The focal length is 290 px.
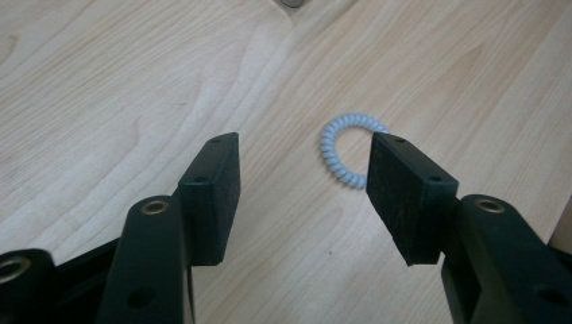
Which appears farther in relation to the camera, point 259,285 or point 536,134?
point 536,134

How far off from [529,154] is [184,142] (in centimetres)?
25.5

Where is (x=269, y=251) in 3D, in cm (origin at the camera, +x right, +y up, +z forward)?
(-1.0, -5.3, 17.3)

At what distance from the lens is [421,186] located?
7.6cm

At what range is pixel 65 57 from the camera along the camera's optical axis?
187 millimetres

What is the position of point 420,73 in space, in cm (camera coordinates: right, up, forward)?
(10.5, 7.0, 22.9)

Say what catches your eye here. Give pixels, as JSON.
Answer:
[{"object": "hair tie", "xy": [344, 147]}]

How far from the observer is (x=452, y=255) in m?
0.075

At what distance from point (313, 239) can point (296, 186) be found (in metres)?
0.034

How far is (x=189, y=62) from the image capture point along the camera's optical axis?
200 mm

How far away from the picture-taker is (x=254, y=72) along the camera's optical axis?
0.205 metres

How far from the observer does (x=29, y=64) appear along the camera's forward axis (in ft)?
0.599

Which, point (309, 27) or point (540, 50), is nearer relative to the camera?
point (309, 27)

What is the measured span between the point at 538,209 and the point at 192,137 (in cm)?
25.0

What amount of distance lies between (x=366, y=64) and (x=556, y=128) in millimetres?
165

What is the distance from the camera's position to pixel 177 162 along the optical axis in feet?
0.587

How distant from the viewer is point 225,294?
0.534 feet

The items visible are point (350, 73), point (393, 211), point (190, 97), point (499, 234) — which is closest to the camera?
point (499, 234)
